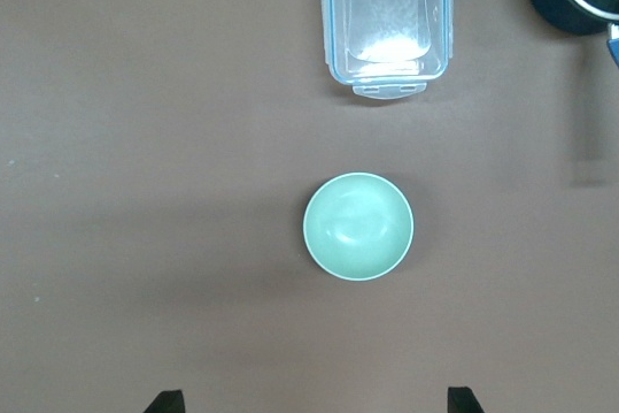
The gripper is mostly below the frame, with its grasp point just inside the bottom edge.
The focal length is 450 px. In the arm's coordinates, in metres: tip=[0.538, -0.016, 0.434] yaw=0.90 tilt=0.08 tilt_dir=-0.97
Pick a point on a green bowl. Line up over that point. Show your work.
Green bowl: at (357, 223)
Spot straight below the gripper: (341, 218)
Gap right in the image ≈ 0.021 m
Gap up in the image ≈ -0.007 m
Image right, in the arm's axes = (cos(yaw), sin(yaw)) = (cos(0.90), sin(0.90)) = (0.622, 0.783)
Image up, in the arm's axes = (-sin(yaw), cos(yaw)) = (-0.783, 0.622)
Move = gap right × image right + gap up × image up = 0.021 × (0.622, 0.783) + (-0.007) × (-0.783, 0.622) = (0.019, 0.012) m
Goal = tip + move = (0.538, -0.016) + (0.019, 0.012) = (0.557, -0.004) m
Length of the move = √(0.019² + 0.012²) = 0.022 m
Already lined up (within 0.02 m)? 0.022 ≥ 0.02, so no
